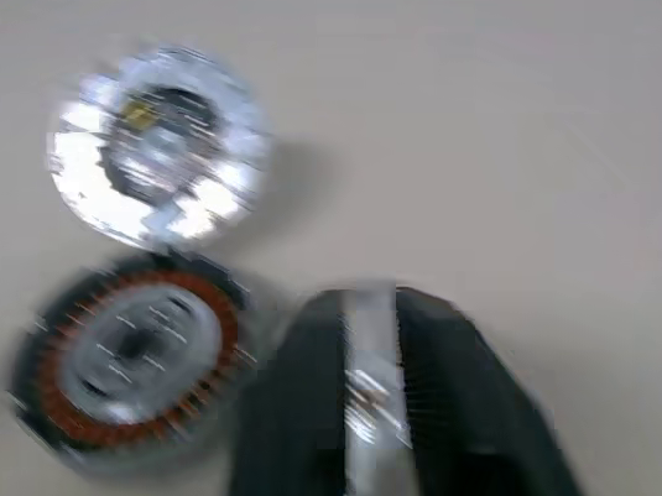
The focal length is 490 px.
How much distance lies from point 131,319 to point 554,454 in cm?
16.8

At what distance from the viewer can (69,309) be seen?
0.641 ft

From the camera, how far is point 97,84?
21.2 cm

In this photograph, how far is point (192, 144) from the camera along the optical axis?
216 mm

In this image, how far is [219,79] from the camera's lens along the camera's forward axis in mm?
214

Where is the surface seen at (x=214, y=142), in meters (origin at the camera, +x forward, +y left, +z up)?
(0.215, 0.052, 0.046)

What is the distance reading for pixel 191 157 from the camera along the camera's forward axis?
0.706ft

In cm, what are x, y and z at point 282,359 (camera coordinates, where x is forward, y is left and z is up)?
(7.1, 0.7, -1.6)

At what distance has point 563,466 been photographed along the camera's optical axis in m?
0.063

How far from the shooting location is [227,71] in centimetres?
21.4

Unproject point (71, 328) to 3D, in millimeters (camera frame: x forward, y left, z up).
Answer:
(191, 104, -32)

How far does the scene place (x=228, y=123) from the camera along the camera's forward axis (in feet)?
0.704

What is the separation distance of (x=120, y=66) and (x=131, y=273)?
93 mm

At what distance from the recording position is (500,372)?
0.230 ft
